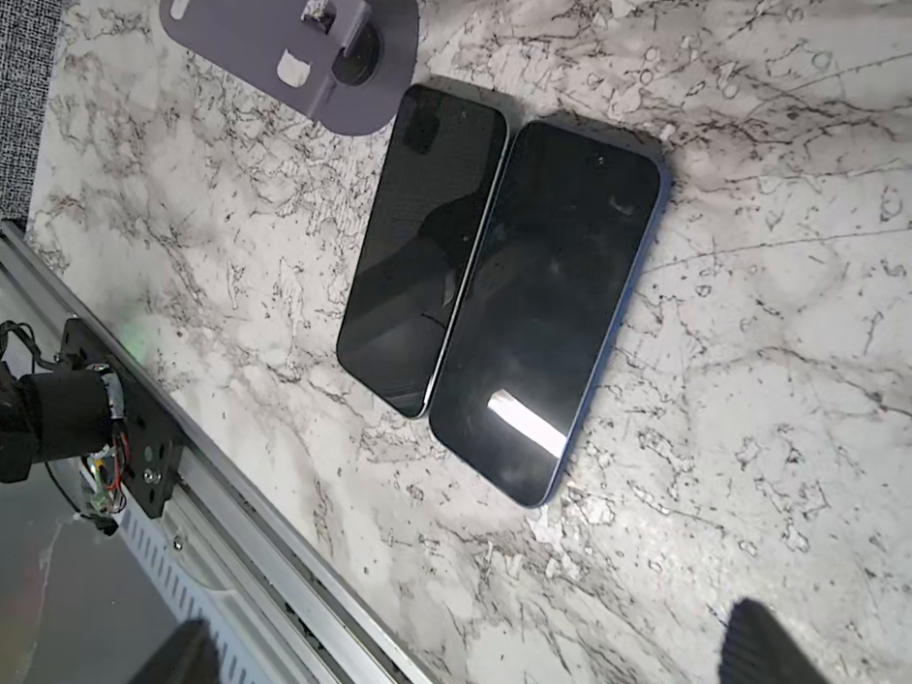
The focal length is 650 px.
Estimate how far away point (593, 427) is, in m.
0.268
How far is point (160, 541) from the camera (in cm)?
47.8
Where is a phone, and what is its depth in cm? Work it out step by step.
Pixel: (582, 193)
Opposite edges: (476, 470), (602, 136)
Size in the image = sqrt((602 - 476)^2 + (470 - 136)^2) = 357 px
Real size: about 14.6 cm
Depth = focal length * real size / size in the image = 650 * 14.6 / 357 = 26.6 cm
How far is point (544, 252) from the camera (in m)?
0.274
